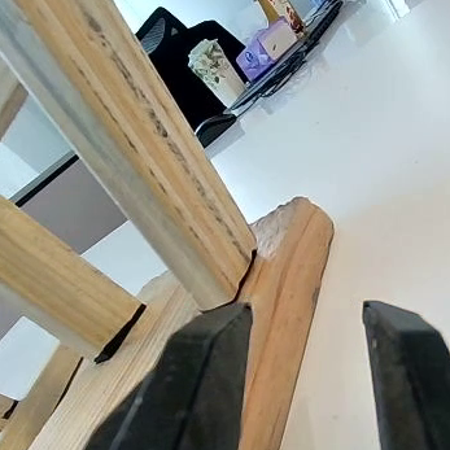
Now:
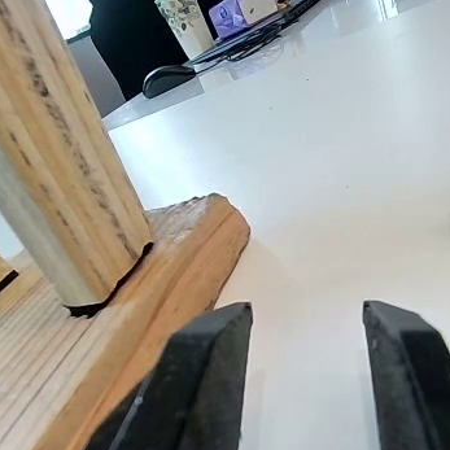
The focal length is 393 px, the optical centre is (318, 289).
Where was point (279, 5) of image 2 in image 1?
[298, 35]
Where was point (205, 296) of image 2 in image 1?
[311, 283]
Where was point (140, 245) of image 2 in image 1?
[249, 251]
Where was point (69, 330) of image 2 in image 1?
hidden
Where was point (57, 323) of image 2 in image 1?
hidden
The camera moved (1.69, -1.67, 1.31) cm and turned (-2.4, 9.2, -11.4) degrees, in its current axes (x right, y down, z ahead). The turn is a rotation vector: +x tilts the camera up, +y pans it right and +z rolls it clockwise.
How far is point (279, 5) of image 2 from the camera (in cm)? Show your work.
In image 1: (298, 35)
Lens distortion: small
With the camera's turn undone = (298, 35) rotated by (2.4, -9.2, 11.4) degrees = (288, 3)
Shift in x = 288 − 279 = 9 px, too small to triangulate
Depth ≈ 86.4 cm
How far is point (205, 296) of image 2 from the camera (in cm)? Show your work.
In image 1: (311, 283)
Lens distortion: small
With the camera's turn undone = (311, 283) rotated by (2.4, -9.2, 11.4) degrees = (251, 259)
Shift in x = 251 − 205 = 46 px
Pixels from centre = 251 − 318 = -67 px
Depth = (focal length × move right − pixels from centre × move ahead) / shift = (393 × 1.69 − (-67) × 1.31) / 46 = (664.17 − (-87.77)) / 46 = 751.94 / 46 = 16.3 cm
